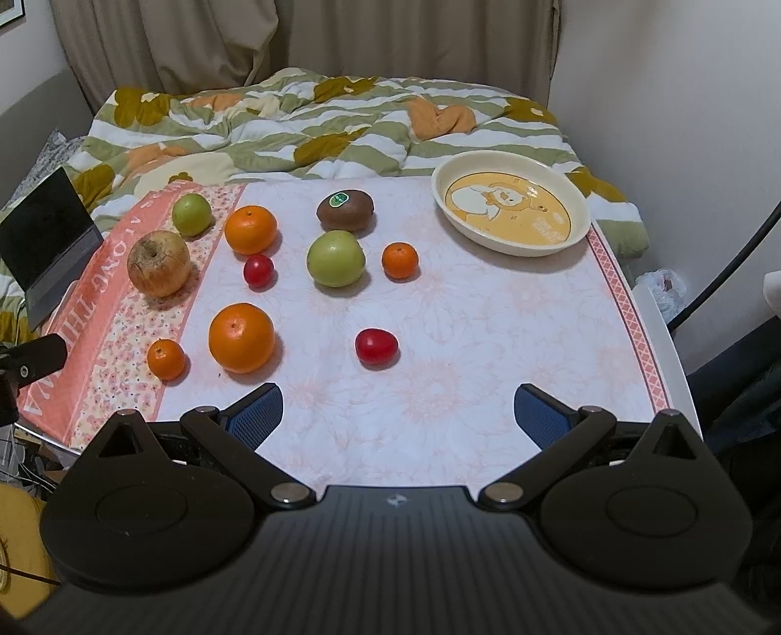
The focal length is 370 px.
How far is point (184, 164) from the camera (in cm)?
77.7
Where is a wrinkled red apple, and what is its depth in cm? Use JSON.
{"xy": [157, 264], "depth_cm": 30.4}
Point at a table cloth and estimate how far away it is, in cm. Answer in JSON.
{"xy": [488, 342], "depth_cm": 31.8}
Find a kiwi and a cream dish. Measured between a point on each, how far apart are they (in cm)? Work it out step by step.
Kiwi: pixel (345, 211), depth: about 37.6 cm
Cream dish: pixel (576, 197), depth: about 41.6 cm
Offset across the image: about 28.9 cm
Depth offset = 41.6 - 37.6 = 4.0 cm
Straight-line distance = sqrt(offset across the image^2 + depth offset^2) = sqrt(28.9^2 + 4.0^2) = 29.2 cm
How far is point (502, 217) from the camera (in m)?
0.416
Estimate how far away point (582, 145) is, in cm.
108.3
